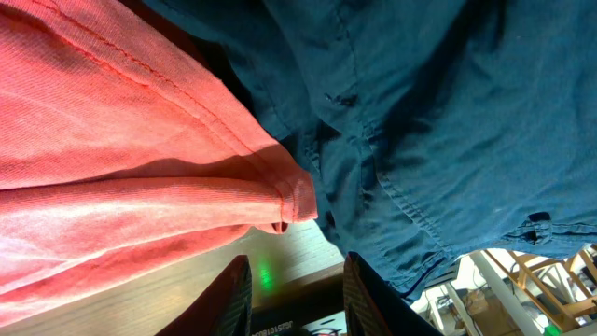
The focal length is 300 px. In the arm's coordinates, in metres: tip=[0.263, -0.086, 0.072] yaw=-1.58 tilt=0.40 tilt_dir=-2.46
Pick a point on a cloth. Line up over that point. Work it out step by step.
Cloth: at (145, 171)
Going straight down, the gripper lands at: (258, 146)
Gap right in the picture ≈ -0.055 m
Gap up in the picture ≈ -0.009 m
Picture right, in the arm's axes = (cos(yaw), sin(yaw)) = (cos(-1.58), sin(-1.58)) = (-0.009, -1.000)
Picture up, in the arm's axes = (-sin(yaw), cos(yaw)) = (1.000, -0.009)
Move = gap right * picture right + gap up * picture up = -0.055 * (-0.009, -1.000) + (-0.009) * (1.000, -0.009) = (-0.009, 0.055) m
Goal = tip + move = (0.263, -0.086) + (-0.009, 0.055) = (0.254, -0.031) m
Length of the move = sqrt((-0.009)^2 + 0.055^2) = 0.056 m
Lined up before the move (within 0.02 m)? 0.056 >= 0.02, so no
